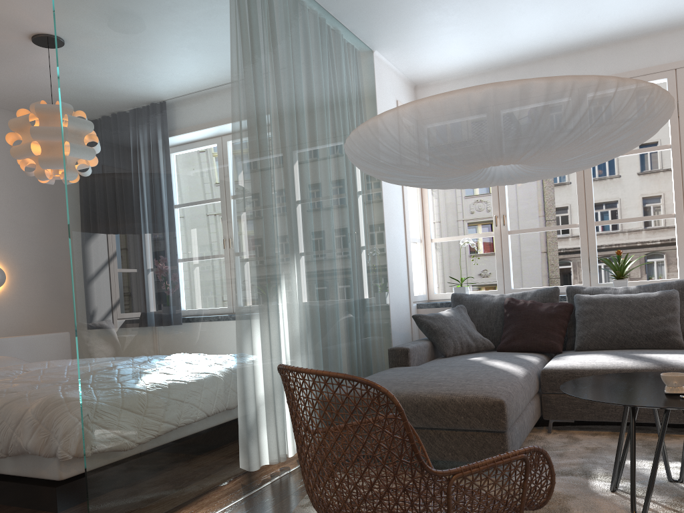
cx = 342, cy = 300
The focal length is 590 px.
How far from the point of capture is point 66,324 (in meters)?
5.79

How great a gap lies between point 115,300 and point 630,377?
2.20 meters

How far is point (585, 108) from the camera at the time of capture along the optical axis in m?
2.16

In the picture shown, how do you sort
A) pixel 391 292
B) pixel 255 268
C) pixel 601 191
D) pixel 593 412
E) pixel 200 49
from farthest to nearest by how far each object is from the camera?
pixel 601 191
pixel 391 292
pixel 593 412
pixel 255 268
pixel 200 49

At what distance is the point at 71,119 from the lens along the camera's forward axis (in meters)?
2.03

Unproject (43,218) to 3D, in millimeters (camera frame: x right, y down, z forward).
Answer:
(-2844, -788, 5620)

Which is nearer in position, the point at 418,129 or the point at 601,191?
the point at 418,129

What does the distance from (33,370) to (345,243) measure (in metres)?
2.20

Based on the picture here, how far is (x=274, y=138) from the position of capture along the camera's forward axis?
320 cm

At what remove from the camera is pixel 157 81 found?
2.42 meters

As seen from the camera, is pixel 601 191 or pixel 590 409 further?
pixel 601 191

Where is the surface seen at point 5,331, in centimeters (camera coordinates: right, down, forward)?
(-298, 27, 523)

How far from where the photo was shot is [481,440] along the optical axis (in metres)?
2.73

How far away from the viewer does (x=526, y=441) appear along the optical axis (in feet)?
11.1

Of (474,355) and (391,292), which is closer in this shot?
(474,355)

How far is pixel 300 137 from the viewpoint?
11.3 ft

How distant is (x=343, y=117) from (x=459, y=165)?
1.66 metres

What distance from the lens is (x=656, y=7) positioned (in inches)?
163

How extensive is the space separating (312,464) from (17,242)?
4718 mm

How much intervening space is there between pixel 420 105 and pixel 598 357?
2208 millimetres

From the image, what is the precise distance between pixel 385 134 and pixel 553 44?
3.00 m

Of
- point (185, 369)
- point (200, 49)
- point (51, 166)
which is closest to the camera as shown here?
point (185, 369)

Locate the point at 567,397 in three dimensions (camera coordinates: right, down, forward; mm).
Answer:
(1328, 566, 3478)
